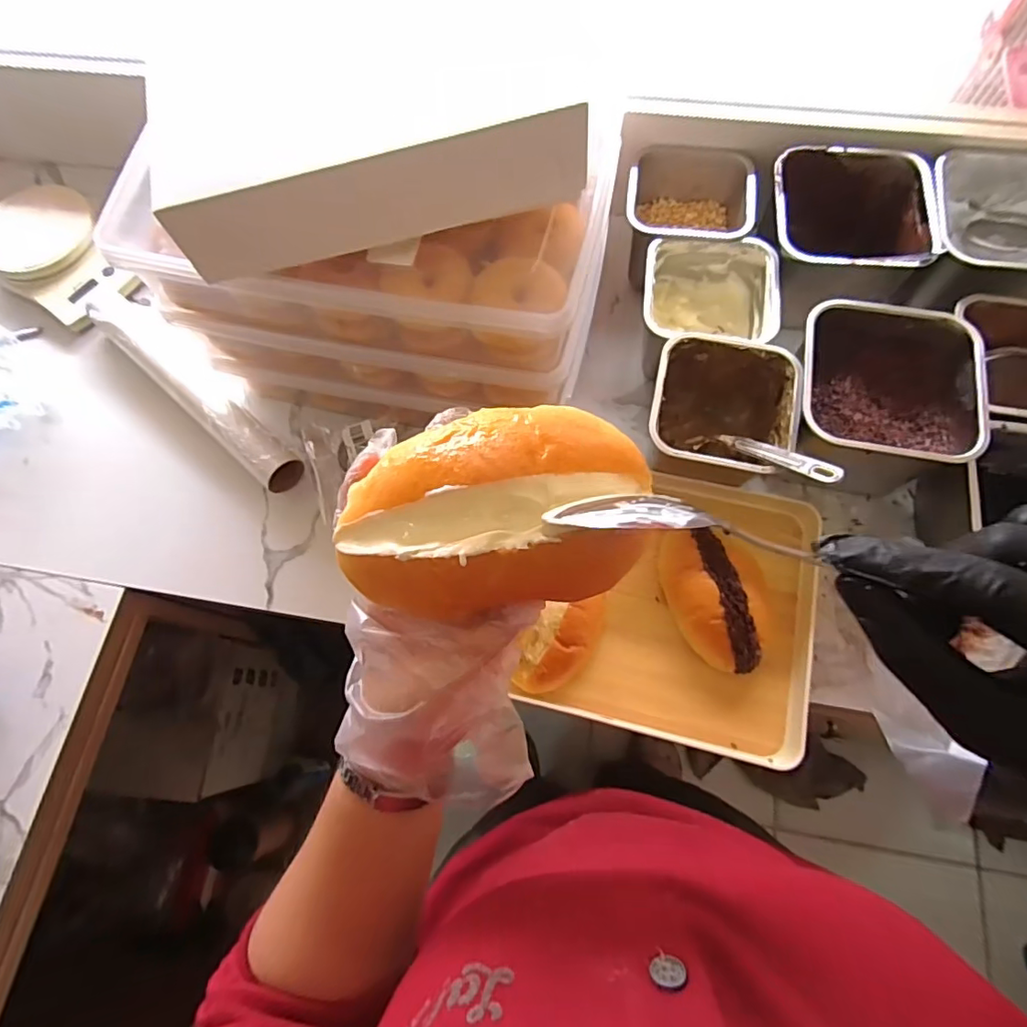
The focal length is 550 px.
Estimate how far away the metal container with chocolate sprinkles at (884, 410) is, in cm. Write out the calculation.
Edges: (873, 302), (873, 496)
Physical size ≈ 17.6 cm
Size in pixels = 496 - 302 = 194 px
Depth = focal length · physical size / size in pixels = 550 · 17.6 / 194 = 49.9 cm
